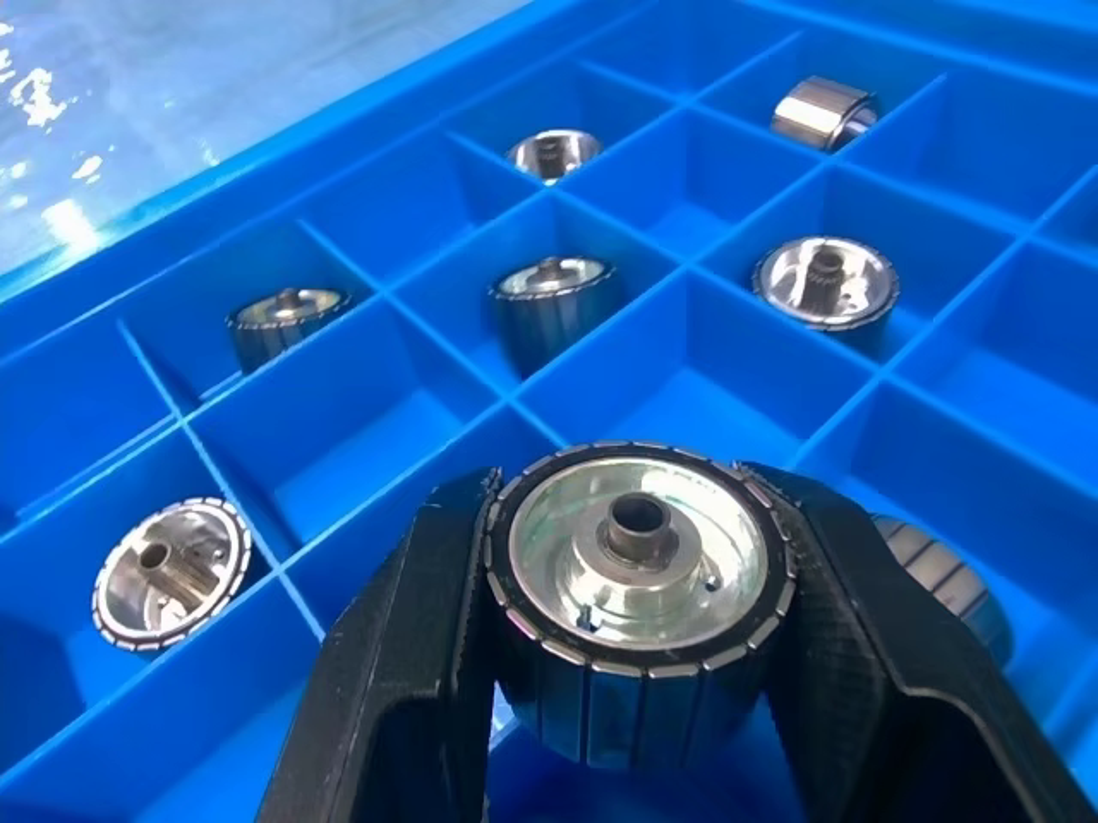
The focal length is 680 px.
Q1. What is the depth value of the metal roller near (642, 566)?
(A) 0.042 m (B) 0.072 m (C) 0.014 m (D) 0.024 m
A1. (B) 0.072 m

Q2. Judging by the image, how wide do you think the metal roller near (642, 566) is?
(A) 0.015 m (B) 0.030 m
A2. (B) 0.030 m

